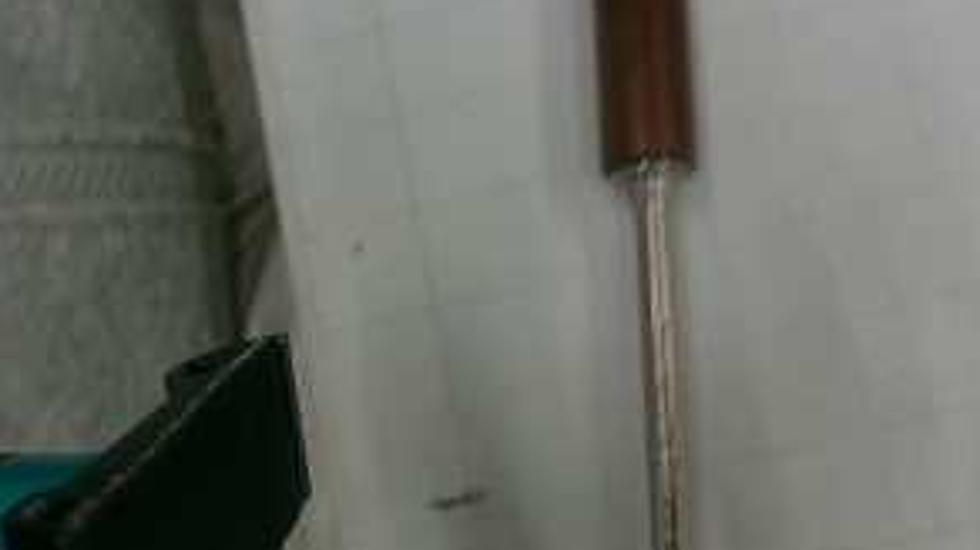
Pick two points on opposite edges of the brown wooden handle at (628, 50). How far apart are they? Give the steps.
Physical span ≈ 1.5 cm
Opposite edges: (597, 52), (684, 48)
Span in the image = √((684 - 597)² + (52 - 48)²) = 87 px
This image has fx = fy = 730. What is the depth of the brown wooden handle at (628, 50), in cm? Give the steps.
Depth = focal length × physical span / span in the image = 730 × 1.5 / 87 = 12.6 cm
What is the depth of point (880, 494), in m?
0.127
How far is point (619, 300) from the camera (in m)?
0.135
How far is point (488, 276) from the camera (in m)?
0.138
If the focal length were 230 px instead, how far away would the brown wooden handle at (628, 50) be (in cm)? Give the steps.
Depth = focal length × physical span / span in the image = 230 × 1.5 / 87 = 4.0 cm
